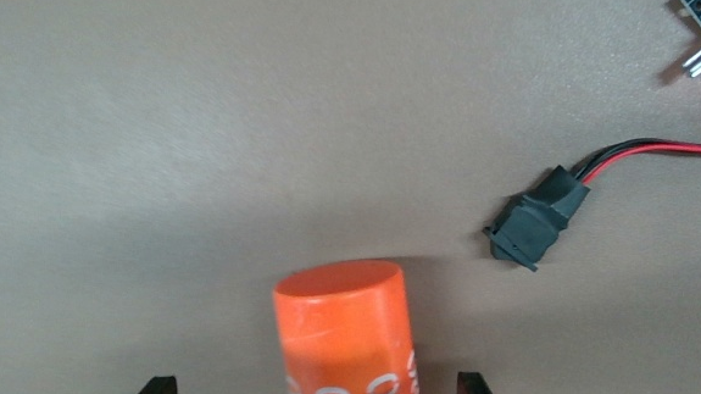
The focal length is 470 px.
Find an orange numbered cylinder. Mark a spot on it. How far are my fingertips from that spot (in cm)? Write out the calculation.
Where the fingertips would meet: pixel (320, 385), depth ≈ 16.4 cm
Orange numbered cylinder: pixel (341, 314), depth ≈ 15.1 cm
Forward = object depth − fingertip depth = 15.1 − 16.4 = -1.3 cm
Right of the fingertips ≈ 0.8 cm
Down from the fingertips ≈ -2.8 cm
Distance = √(forward² + right² + down²) = √((-1.3)² + 0.8² + (-2.8)²) = 3.2 cm
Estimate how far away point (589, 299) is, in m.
0.177
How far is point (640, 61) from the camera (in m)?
0.164
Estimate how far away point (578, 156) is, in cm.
17.1
